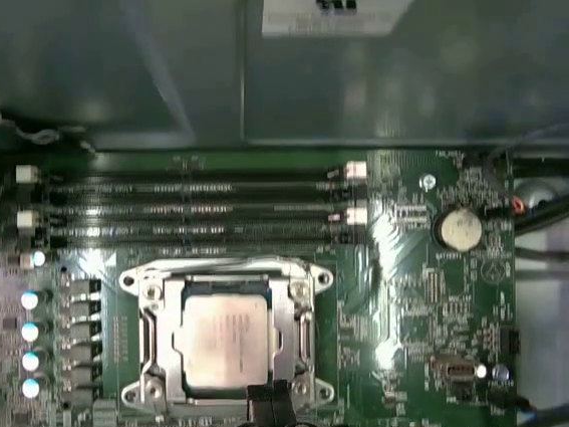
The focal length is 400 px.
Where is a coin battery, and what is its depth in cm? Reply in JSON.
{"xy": [459, 230], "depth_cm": 18.9}
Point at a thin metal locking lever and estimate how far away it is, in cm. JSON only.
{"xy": [219, 264], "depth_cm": 19.1}
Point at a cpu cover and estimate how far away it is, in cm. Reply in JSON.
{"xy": [302, 331], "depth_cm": 18.8}
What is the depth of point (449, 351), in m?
0.195
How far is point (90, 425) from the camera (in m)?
0.192
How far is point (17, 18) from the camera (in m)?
0.088
